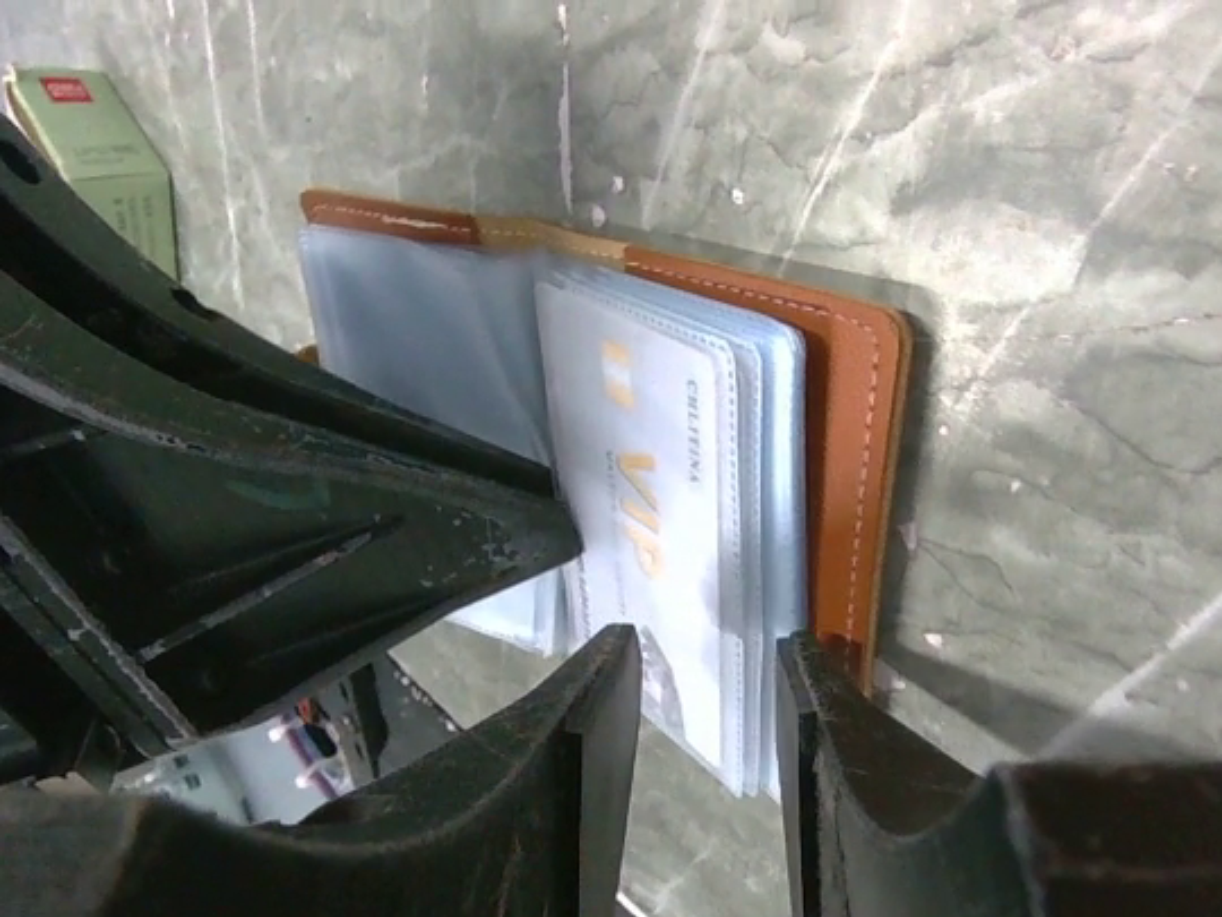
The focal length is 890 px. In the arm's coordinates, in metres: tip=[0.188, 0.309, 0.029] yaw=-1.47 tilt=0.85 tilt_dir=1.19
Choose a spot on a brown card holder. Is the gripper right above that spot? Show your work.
Brown card holder: at (856, 340)
Spot straight below the gripper: (747, 623)
Gap right in the image ≈ 0.014 m
Gap up in the image ≈ 0.052 m
Image right, in the arm's axes = (cos(yaw), sin(yaw)) = (cos(-1.47), sin(-1.47)) = (0.101, -0.995)
Image up, in the arm's axes = (-sin(yaw), cos(yaw)) = (0.995, 0.101)
Move = gap right · image right + gap up · image up = 0.014 · (0.101, -0.995) + 0.052 · (0.995, 0.101) = (0.053, -0.009) m
Target = tip + move = (0.188, 0.309) + (0.053, -0.009) = (0.241, 0.300) m
Length of the move = √(0.053² + (-0.009)²) = 0.054 m
Lined up (within 0.02 m)? 0.054 ≥ 0.02, so no
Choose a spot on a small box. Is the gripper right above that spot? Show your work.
Small box: at (73, 114)
Spot straight below the gripper: (747, 623)
Gap right in the image ≈ -0.319 m
Gap up in the image ≈ 0.061 m
Image right, in the arm's axes = (cos(yaw), sin(yaw)) = (cos(-1.47), sin(-1.47)) = (0.101, -0.995)
Image up, in the arm's axes = (-sin(yaw), cos(yaw)) = (0.995, 0.101)
Move = gap right · image right + gap up · image up = -0.319 · (0.101, -0.995) + 0.061 · (0.995, 0.101) = (0.028, 0.324) m
Target = tip + move = (0.188, 0.309) + (0.028, 0.324) = (0.216, 0.633) m
Length of the move = √(0.028² + 0.324²) = 0.325 m
Lined up (within 0.02 m)? 0.325 ≥ 0.02, so no
